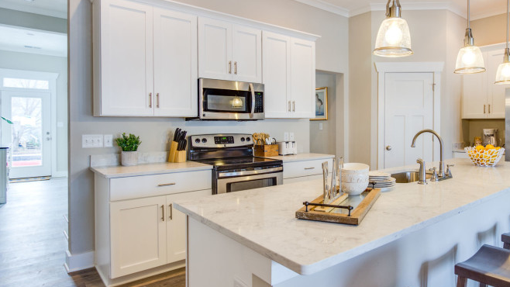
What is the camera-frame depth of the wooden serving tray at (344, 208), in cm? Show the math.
Edges: (295, 212), (376, 200)
Real size across the view ≈ 29.9 cm
Size in pixels = √((376 − 295)² + (212 − 200)²) = 82 px
Focal length ≈ 340 px
Distance = focal length × real size ÷ size in pixels = 340 × 29.9 ÷ 82 = 124.0 cm
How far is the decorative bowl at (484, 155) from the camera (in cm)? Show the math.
Edges: (464, 150), (505, 149)
Real size across the view ≈ 31.7 cm
Size in pixels = √((505 − 464)² + (150 − 149)²) = 41 px
Distance = focal length × real size ÷ size in pixels = 340 × 31.7 ÷ 41 = 262.9 cm
